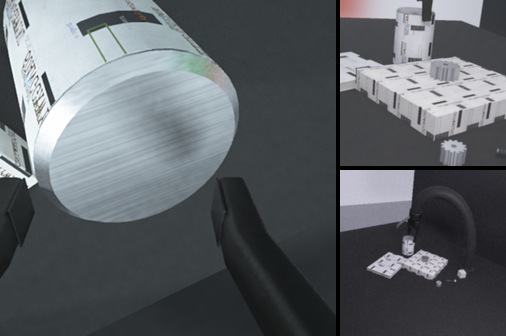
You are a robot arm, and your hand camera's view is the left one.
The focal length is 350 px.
1. Please compare the can at 116,106 and the surface at 89,239 and say which is nearer to the camera.
It looks like the can at 116,106 is nearer.
2. I'd like the distance from the camera to the surface at 55,269.
Somewhere near 13.3 in.
3. If I'm looking through this camera, how far away is the surface at 290,209?
Close to 18.0 in.
4. Work out how far the surface at 237,21 is from the camera's viewpoint.
Close to 8.9 in.
5. What's the depth of the surface at 255,335 in this frame?
Depth: 20.9 in.
6. Is the surface at 227,29 in excess of 20 in from the lens?
no
7. Is the surface at 120,240 more than 30 in from where the picture was taken?
no
8. Estimate, in the real 3D scene, the distance from the surface at 237,21 to the can at 116,106.
approx 6.4 in
